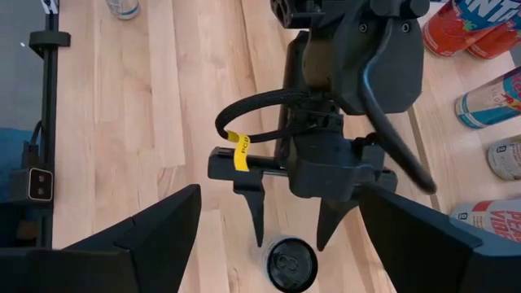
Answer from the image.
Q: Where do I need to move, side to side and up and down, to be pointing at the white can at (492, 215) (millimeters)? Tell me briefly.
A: Move 229 millimeters to the right and 102 millimeters down.
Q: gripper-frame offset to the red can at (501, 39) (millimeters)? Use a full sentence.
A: Move 320 millimeters to the right, 69 millimeters up and 289 millimeters forward.
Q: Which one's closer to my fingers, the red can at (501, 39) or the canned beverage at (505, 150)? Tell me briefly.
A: That's the canned beverage.
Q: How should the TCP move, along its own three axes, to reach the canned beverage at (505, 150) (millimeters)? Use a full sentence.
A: You'd move 305 millimeters to the right, 63 millimeters down and 215 millimeters forward.
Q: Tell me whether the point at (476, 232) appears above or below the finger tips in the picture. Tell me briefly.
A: The point at (476, 232) appears below the finger tips in the picture.
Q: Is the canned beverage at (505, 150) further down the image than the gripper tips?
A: No.
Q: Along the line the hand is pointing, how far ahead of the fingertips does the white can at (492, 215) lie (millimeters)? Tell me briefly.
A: About 130 millimeters, forward only.
